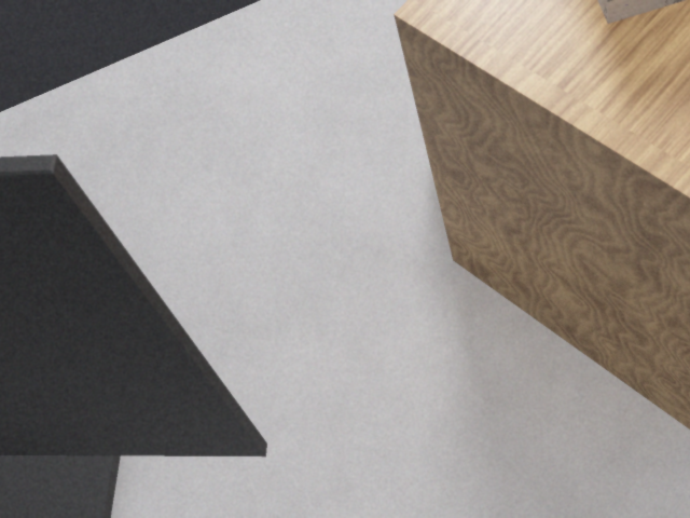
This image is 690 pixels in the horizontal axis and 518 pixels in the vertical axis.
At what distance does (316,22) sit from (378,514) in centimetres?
42.1

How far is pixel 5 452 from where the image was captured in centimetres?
74.2

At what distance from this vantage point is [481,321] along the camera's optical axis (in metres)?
0.878

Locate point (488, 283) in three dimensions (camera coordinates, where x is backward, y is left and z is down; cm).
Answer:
(-88.4, -10.3, 1.7)

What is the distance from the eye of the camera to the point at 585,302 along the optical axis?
0.775 meters

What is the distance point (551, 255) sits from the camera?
29.77 inches

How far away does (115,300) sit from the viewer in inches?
21.09

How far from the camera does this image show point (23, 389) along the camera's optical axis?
2.106 ft

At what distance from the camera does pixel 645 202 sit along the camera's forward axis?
0.612 metres

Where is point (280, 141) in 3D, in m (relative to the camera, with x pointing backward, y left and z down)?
(-0.982, 0.051, -0.092)

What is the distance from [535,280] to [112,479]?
0.323m

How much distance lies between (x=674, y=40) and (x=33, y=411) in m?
0.387

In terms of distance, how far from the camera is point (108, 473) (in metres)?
0.867

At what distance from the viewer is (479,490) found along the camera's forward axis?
2.696 feet

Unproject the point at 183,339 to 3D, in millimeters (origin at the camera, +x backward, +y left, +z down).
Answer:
(-577, 75, 37)

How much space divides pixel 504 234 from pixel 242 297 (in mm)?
227
